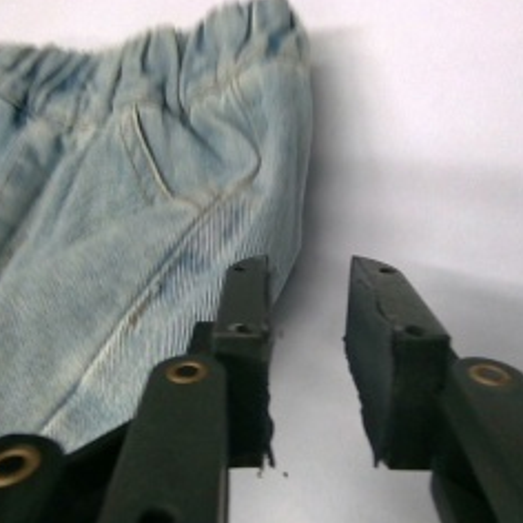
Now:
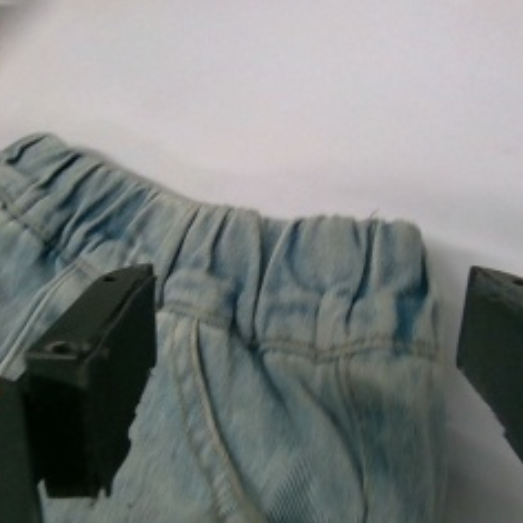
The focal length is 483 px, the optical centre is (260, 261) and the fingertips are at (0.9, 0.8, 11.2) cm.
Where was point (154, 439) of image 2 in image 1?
[117, 207]
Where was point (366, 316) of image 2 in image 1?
[249, 50]
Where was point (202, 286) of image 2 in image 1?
[137, 84]
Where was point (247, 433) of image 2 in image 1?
[186, 177]
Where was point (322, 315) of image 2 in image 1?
[220, 63]
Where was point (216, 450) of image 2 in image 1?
[165, 198]
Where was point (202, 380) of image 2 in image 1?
[146, 147]
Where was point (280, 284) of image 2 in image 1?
[192, 61]
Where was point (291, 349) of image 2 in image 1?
[203, 95]
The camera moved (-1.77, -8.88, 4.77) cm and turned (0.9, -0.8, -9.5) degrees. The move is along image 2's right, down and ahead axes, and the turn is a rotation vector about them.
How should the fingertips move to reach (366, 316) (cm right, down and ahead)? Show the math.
In image 1: (249, 50)
Lens distortion: small
Without the rotation = (249, 50) rotated by (-0.9, 0.8, 9.5) degrees = (290, 61)
Parallax in y = 61 - 316 = -255 px
Pixels from centre = 61 - 261 = -200 px
Depth = (focal length * move down - pixels from centre * move ahead) / parallax = (483 * (-8.88) - (-200) * 4.77) / (-255) = (-4289.04 - (-954)) / (-255) = -3335.04 / (-255) = 13.1 cm
Right of the camera = (x - centre x) * depth / focal length = (366 - 260) * 13.1 / 483 = 2.9 cm
Down from the camera = (y - centre y) * depth / focal length = (316 - 261) * 13.1 / 483 = 1.5 cm
Offset = (right, down, depth) - fingertips = (2.9, 1.5, 13.1) - (0.9, 0.8, 11.2) = (2.0, 0.7, 1.9) cm
If I closed now, would that point be between the fingertips? no
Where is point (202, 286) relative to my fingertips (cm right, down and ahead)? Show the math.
In image 1: (137, 84)
Lens distortion: small
Without the rotation = (137, 84) rotated by (-0.9, 0.8, 9.5) degrees = (175, 76)
Parallax in y = 76 - 286 = -210 px
Pixels from centre = 76 - 261 = -185 px
Depth = (focal length * move down - pixels from centre * move ahead) / parallax = (483 * (-8.88) - (-185) * 4.77) / (-210) = (-4289.04 - (-882.45)) / (-210) = -3406.59 / (-210) = 16.2 cm
Right of the camera = (x - centre x) * depth / focal length = (202 - 260) * 16.2 / 483 = -1.9 cm
Down from the camera = (y - centre y) * depth / focal length = (286 - 261) * 16.2 / 483 = 0.8 cm
Offset = (right, down, depth) - fingertips = (-1.9, 0.8, 16.2) - (0.9, 0.8, 11.2) = (-2.8, 0.0, 5.0) cm
If I closed now, would that point be between the fingertips? no
